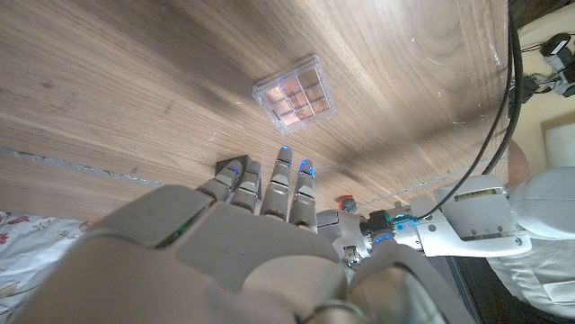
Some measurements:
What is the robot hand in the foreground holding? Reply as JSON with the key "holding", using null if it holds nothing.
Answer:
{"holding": null}
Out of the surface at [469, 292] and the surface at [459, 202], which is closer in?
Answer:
surface at [459, 202]
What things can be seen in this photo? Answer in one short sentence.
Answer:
A grey robot hand, a white robot arm, black cables, a wooden table, a clear case with pinkish squares and a floral cloth are in view.
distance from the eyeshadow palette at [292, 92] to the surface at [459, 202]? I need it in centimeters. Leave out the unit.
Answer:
23.5
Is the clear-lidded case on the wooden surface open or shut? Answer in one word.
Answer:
Shut
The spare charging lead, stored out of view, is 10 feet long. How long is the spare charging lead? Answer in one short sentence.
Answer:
The spare charging lead is 10 feet long.
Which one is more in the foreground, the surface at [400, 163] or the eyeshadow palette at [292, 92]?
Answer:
eyeshadow palette at [292, 92]
